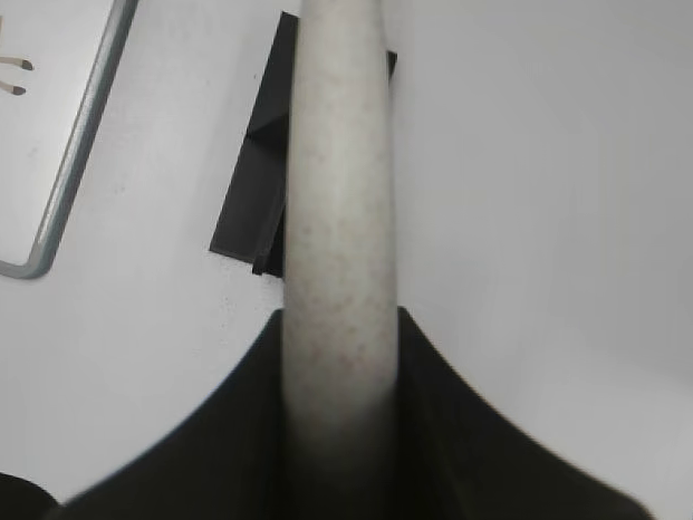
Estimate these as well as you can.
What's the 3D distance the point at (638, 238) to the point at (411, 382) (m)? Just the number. 0.36
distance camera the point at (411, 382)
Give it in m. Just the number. 0.09
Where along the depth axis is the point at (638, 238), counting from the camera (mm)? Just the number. 393
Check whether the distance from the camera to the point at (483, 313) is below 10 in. nope
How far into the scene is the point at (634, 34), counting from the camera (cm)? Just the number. 38
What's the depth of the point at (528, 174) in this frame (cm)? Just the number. 38
